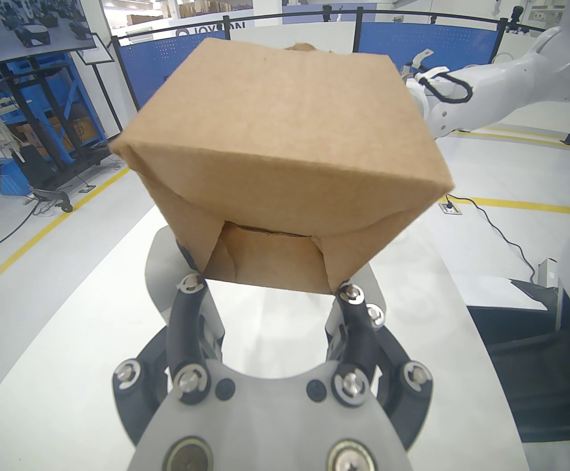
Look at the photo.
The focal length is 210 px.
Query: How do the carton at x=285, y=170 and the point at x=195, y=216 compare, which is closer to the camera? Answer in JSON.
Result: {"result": "carton at x=285, y=170"}
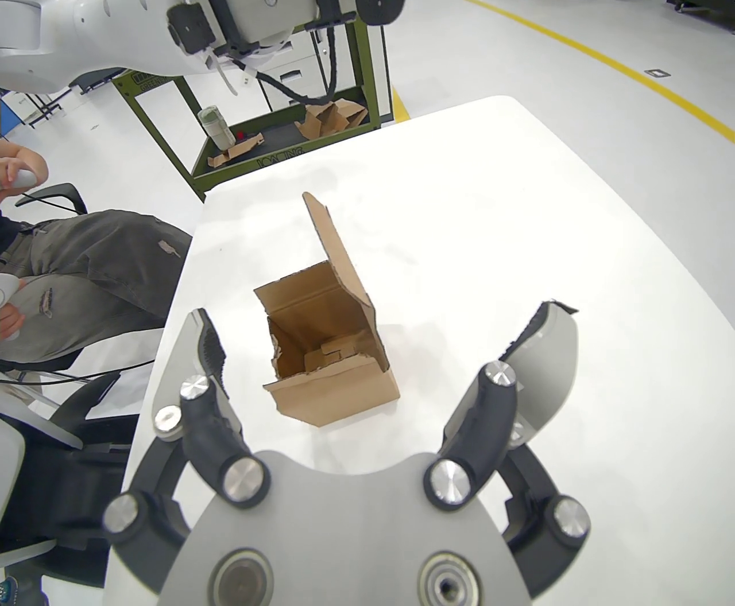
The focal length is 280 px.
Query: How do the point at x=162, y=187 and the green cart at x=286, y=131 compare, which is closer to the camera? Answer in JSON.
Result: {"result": "green cart at x=286, y=131"}
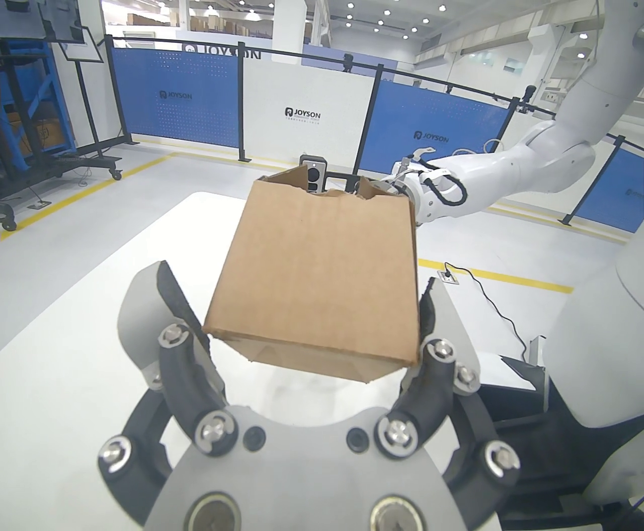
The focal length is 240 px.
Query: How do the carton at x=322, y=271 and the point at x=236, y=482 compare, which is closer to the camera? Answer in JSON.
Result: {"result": "point at x=236, y=482"}
